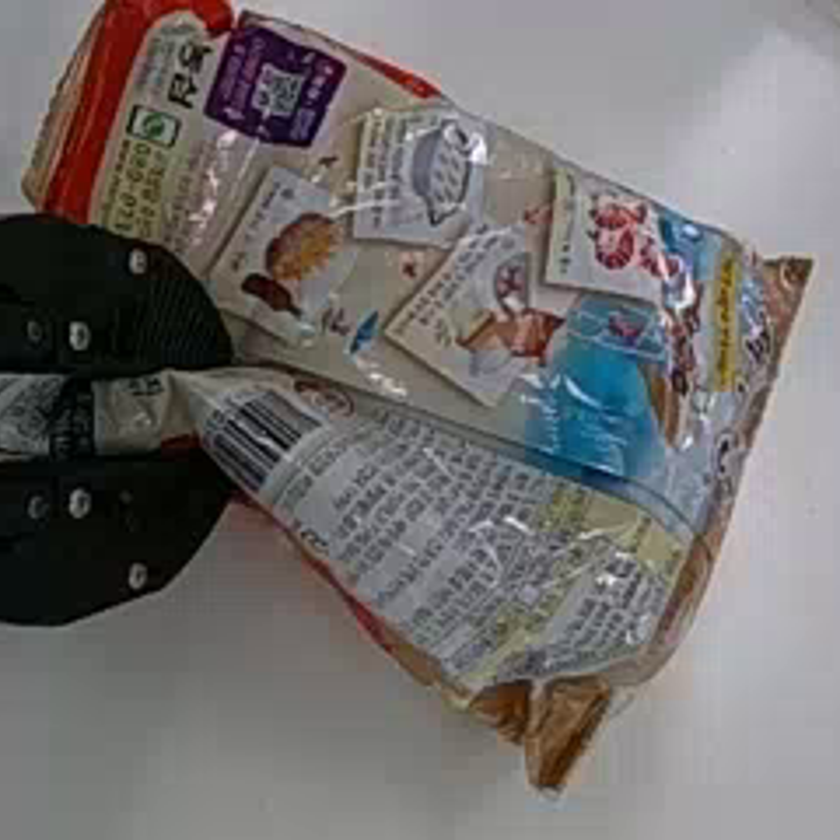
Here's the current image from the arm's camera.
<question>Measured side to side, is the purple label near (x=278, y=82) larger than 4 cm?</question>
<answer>no</answer>
